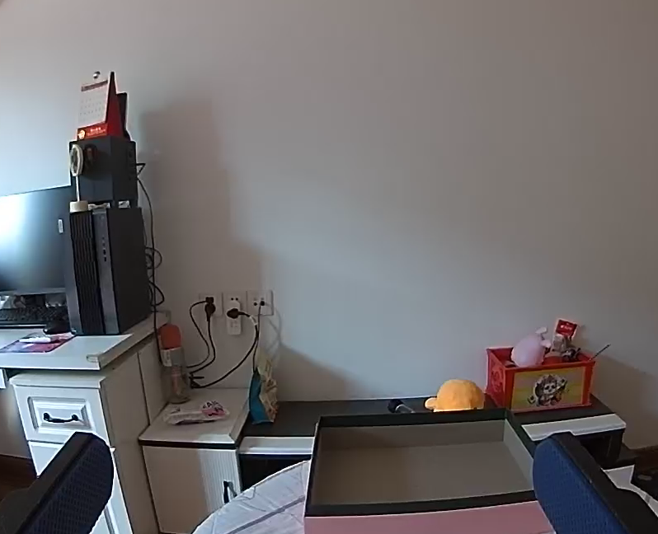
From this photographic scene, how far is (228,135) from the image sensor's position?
1668 mm

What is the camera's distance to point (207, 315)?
5.592 feet

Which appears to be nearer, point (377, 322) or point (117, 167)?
point (117, 167)

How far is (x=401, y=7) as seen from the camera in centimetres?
161.8

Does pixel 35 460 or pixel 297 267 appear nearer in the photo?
pixel 35 460

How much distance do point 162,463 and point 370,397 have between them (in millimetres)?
748

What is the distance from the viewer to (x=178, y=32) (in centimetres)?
164.1

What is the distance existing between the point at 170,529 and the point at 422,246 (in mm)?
1251

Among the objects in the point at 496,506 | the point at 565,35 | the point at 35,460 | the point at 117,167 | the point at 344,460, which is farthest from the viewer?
the point at 565,35

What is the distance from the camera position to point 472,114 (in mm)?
1646

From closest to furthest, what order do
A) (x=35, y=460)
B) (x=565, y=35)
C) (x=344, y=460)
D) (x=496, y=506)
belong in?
(x=496, y=506) → (x=344, y=460) → (x=35, y=460) → (x=565, y=35)

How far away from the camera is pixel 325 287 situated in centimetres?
170.5

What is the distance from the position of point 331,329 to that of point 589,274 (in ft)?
3.151

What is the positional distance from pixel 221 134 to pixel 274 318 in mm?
655

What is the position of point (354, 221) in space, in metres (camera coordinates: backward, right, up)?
(-1.684, 0.086, 0.152)

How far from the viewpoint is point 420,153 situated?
1.661 meters

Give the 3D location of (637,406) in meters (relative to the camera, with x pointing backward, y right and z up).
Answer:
(-1.723, 1.252, -0.549)

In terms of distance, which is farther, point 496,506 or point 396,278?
point 396,278

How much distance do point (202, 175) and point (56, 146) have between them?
0.610 m

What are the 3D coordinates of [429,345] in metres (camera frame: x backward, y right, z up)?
(-1.714, 0.346, -0.269)

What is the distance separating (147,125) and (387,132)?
2.751 ft

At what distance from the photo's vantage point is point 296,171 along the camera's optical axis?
1674 millimetres

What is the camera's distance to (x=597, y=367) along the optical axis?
171.1 cm
